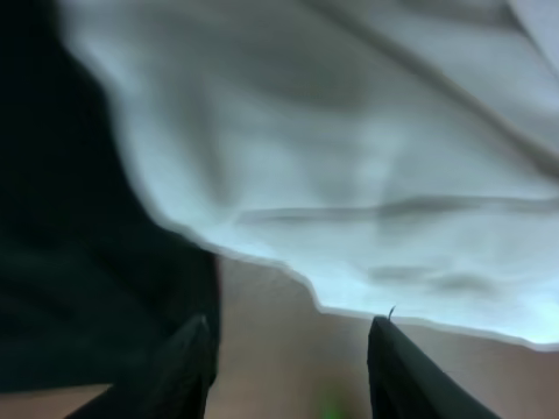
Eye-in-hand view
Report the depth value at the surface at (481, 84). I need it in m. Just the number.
0.129
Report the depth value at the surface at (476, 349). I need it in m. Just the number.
0.221
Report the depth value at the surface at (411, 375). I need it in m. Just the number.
0.064
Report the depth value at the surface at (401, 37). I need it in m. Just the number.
0.121
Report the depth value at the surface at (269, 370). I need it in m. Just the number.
0.236
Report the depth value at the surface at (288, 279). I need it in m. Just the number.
0.188
